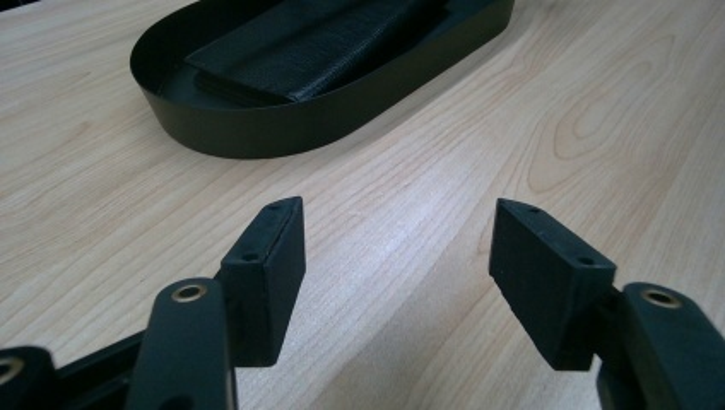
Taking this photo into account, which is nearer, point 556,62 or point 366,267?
point 366,267

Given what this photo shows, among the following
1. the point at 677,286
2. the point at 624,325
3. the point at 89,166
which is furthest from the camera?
the point at 89,166

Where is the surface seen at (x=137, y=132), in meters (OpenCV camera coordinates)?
(-0.129, -0.042, 0.212)

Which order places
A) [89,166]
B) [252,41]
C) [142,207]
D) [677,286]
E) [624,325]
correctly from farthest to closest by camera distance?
[252,41] > [89,166] > [142,207] > [677,286] > [624,325]

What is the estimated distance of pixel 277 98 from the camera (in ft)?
0.645

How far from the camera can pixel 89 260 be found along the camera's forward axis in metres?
0.155

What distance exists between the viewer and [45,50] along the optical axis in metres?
0.281

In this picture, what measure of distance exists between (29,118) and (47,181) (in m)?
0.069

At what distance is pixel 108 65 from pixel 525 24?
31.4 centimetres

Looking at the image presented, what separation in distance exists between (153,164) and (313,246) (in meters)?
0.104

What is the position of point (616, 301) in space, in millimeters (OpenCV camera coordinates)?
(47, 18, 68)

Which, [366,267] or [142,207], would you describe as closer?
[366,267]

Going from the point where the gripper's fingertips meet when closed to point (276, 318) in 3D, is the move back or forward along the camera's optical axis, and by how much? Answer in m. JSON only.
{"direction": "back", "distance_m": 0.039}

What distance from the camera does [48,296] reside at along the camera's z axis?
0.144 m

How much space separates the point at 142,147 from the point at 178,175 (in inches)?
1.39

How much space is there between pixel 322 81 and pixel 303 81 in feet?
0.034

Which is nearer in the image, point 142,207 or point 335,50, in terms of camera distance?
point 142,207

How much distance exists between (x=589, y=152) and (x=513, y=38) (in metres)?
0.129

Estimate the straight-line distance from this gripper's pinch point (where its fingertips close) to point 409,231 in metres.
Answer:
0.049

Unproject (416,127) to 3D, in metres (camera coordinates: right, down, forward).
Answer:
(0.031, -0.043, 0.207)

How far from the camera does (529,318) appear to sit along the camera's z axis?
84 mm

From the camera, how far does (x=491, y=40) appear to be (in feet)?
0.890

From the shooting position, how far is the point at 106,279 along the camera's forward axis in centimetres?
14.9

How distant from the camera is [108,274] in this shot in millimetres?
150

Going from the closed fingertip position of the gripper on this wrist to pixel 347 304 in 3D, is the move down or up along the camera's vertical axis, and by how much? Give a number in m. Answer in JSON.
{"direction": "down", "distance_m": 0.031}

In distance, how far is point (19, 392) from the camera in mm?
49

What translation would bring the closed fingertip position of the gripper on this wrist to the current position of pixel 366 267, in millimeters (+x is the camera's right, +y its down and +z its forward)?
(-8, 19, 36)
